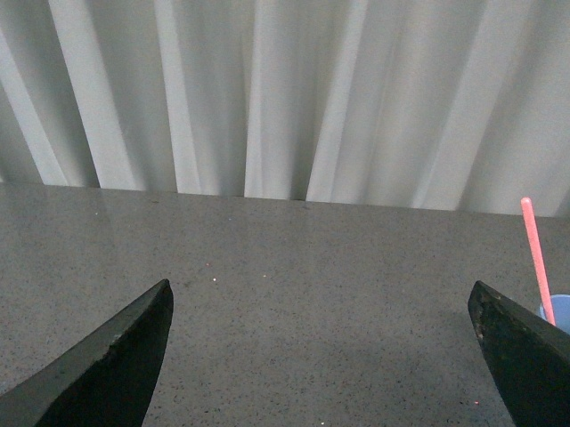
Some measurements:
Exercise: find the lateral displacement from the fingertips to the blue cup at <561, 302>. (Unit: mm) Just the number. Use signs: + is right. 254
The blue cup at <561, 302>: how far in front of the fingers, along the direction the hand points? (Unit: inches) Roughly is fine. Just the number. 7
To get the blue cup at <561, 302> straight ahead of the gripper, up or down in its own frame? down
